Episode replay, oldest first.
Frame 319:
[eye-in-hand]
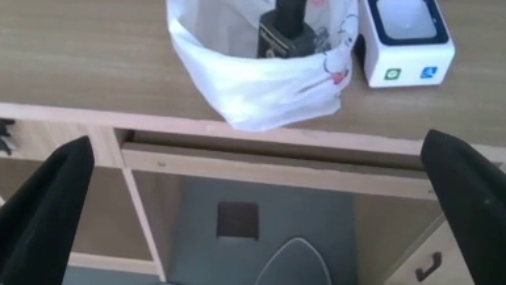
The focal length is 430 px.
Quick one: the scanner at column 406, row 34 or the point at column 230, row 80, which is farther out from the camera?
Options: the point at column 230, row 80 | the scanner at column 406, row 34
the scanner at column 406, row 34
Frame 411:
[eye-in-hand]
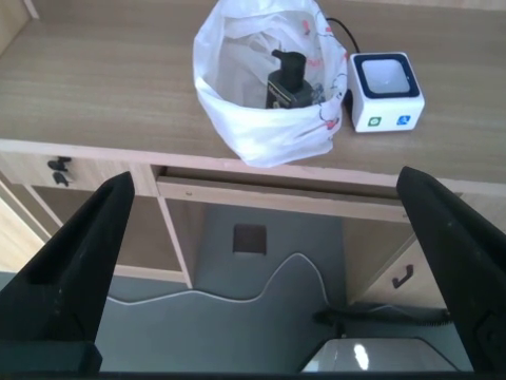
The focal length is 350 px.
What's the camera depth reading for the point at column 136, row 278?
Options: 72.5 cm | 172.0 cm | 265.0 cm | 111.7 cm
111.7 cm
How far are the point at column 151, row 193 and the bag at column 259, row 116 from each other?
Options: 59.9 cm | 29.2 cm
29.2 cm
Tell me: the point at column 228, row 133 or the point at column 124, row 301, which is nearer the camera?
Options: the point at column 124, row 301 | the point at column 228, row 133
the point at column 228, row 133
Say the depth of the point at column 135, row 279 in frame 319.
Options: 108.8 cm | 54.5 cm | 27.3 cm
108.8 cm
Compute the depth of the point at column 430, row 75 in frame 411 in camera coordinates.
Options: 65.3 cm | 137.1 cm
65.3 cm
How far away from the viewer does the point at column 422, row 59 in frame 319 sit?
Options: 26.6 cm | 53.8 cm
53.8 cm
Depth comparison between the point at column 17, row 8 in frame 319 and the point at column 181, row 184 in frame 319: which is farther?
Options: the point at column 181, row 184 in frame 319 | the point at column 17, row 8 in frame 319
the point at column 181, row 184 in frame 319
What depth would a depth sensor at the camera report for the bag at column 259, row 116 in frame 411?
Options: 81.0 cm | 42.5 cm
42.5 cm
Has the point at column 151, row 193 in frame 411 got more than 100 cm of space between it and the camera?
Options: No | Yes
No
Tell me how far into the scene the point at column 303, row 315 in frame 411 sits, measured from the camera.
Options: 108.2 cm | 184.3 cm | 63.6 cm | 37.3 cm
108.2 cm
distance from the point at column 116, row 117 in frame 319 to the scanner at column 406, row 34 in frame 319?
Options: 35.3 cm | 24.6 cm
35.3 cm
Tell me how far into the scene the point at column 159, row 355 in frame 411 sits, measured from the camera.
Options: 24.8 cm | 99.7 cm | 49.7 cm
99.7 cm
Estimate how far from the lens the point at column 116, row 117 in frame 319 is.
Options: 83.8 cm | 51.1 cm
51.1 cm
